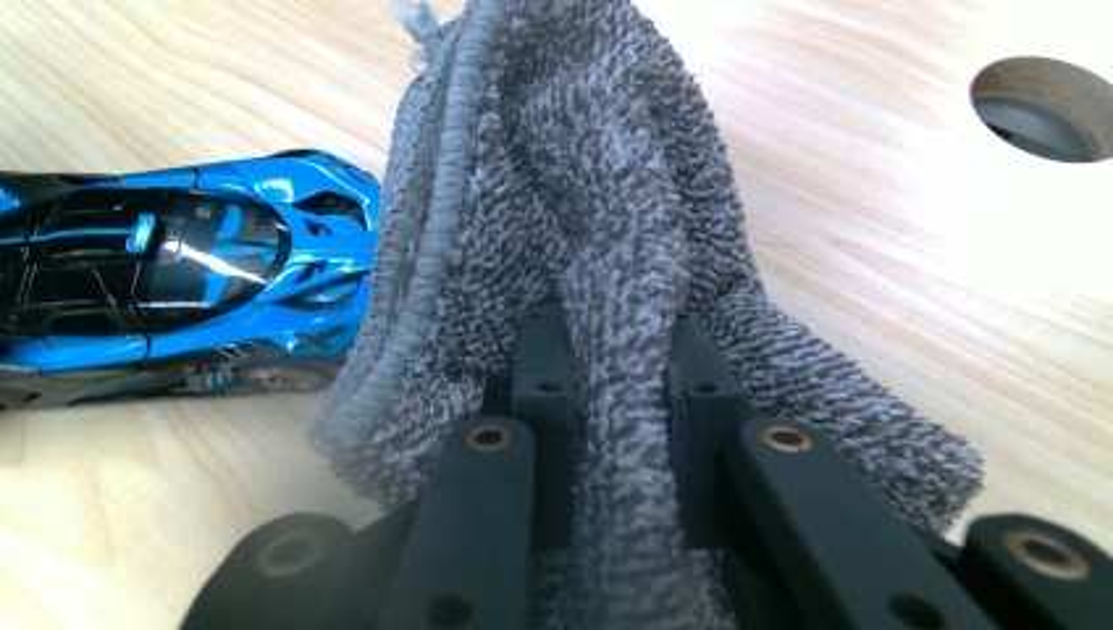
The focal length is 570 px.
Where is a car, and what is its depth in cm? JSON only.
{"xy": [187, 271], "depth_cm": 14.2}
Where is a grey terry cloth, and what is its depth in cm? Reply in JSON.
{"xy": [563, 195], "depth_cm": 9.3}
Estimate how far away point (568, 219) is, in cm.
9.4
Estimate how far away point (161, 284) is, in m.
0.14
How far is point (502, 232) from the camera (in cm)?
9.3
